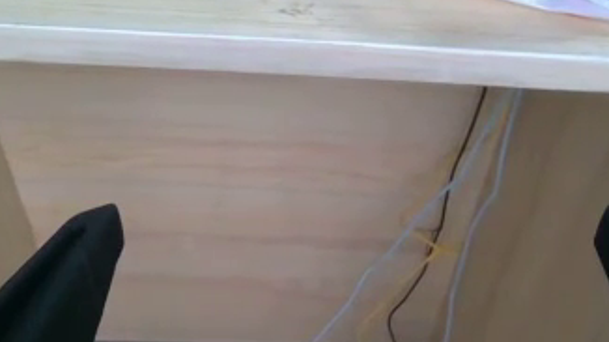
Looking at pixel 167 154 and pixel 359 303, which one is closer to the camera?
pixel 167 154

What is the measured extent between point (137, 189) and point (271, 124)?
0.245 meters

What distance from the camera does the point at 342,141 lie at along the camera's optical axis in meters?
0.908

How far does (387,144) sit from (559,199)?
0.922ft

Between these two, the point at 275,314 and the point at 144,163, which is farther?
the point at 275,314

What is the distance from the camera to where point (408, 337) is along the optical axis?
3.872 feet

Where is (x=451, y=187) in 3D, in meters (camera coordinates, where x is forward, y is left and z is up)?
(0.941, -0.225, -0.028)

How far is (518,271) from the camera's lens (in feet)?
2.607

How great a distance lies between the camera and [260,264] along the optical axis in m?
1.070

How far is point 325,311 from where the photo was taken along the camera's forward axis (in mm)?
1154

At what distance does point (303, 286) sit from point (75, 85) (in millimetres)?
516

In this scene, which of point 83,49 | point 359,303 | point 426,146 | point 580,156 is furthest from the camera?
point 359,303

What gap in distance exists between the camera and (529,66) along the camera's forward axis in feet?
1.018

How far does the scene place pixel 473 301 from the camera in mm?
951

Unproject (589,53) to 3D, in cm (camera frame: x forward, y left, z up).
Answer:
(31.0, -14.1, 5.8)

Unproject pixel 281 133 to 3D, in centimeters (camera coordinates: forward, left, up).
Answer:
(90.1, 3.4, 5.1)

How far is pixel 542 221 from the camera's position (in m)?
0.734

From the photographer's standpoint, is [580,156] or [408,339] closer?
[580,156]

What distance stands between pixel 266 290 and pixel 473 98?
1.672 feet

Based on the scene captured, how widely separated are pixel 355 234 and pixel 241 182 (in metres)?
0.215

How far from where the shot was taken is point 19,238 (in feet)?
3.137

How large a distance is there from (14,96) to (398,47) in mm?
711

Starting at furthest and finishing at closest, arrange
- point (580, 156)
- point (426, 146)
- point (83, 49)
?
1. point (426, 146)
2. point (580, 156)
3. point (83, 49)
